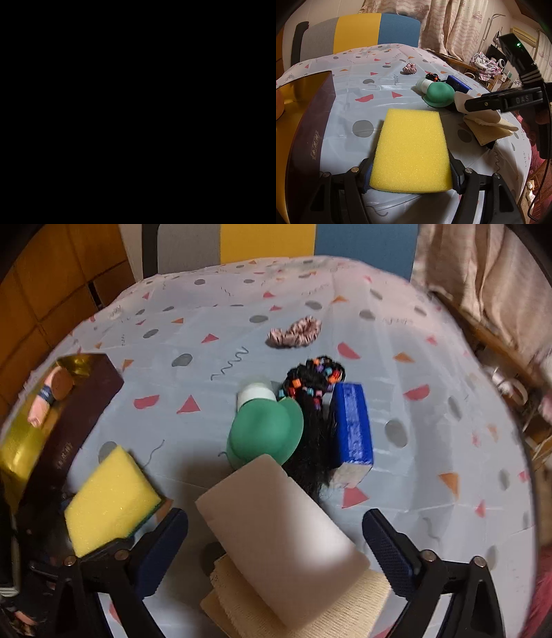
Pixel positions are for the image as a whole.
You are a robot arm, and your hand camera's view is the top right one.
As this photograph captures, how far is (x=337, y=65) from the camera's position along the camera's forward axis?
321mm

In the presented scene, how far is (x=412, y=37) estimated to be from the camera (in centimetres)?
74.9

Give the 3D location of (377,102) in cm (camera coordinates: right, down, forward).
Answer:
(-6.3, -3.3, 18.7)

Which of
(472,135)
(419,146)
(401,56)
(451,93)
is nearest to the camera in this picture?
(419,146)

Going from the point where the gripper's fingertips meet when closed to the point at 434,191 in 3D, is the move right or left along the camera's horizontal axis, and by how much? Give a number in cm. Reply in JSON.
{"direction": "right", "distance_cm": 2.0}

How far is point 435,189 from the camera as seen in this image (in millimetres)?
73

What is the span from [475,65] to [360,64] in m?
1.60

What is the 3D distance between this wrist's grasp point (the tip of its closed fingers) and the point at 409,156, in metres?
0.04

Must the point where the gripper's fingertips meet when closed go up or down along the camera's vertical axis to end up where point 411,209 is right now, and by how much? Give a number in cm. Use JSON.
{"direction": "down", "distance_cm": 5.3}

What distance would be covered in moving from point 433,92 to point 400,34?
84.3 cm

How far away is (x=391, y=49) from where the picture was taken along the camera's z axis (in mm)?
492

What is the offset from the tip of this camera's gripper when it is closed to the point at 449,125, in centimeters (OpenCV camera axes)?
(7.0, -2.4, 5.5)

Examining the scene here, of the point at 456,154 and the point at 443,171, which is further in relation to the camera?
the point at 456,154

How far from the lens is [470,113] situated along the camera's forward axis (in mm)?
166

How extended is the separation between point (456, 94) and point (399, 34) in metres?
0.88

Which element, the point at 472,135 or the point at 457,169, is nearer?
the point at 457,169

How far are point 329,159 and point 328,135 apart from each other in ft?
0.12

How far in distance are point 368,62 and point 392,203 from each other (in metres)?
0.47

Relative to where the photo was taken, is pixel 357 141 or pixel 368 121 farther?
pixel 368 121

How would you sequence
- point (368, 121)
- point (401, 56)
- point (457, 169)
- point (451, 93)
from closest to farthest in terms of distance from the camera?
point (457, 169), point (368, 121), point (451, 93), point (401, 56)

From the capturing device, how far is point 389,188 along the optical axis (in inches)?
2.84

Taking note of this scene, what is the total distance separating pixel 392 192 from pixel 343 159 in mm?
66

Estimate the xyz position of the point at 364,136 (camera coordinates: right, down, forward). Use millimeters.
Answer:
(-62, 21, 129)

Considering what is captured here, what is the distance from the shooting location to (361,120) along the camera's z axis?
0.15 metres

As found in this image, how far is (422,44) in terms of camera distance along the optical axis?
3.238 ft

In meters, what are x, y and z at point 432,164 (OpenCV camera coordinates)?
(0.019, 0.040, 0.089)

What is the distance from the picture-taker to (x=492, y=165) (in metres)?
0.13
